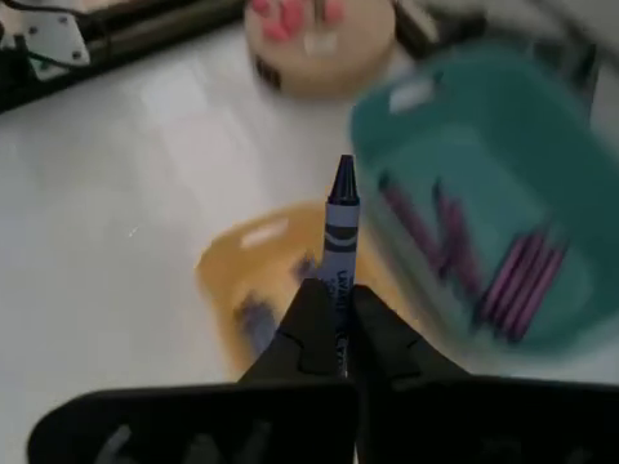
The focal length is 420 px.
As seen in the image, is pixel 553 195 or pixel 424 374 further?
pixel 553 195

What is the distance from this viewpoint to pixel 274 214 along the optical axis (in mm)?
282

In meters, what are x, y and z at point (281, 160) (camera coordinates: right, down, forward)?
(-0.025, -0.062, 0.365)

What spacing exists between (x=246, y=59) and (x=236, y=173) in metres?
0.131

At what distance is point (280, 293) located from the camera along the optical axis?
310 millimetres

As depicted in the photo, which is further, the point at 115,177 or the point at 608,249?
the point at 115,177

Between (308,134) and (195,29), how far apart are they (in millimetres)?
168

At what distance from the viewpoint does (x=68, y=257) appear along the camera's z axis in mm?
323

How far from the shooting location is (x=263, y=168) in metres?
0.361

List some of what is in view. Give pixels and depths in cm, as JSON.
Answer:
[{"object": "blue crayon", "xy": [339, 224], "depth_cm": 10.0}]

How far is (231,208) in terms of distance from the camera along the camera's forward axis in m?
0.345

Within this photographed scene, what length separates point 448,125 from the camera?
0.361 m

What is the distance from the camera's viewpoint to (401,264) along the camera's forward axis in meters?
0.290

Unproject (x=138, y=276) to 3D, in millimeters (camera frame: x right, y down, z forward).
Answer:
(-132, 34, 317)

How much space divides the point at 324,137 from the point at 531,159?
0.168 meters

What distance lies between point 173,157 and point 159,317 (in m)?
0.142

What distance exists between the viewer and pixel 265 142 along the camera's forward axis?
373mm

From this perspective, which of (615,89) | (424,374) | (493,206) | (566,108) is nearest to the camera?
(424,374)
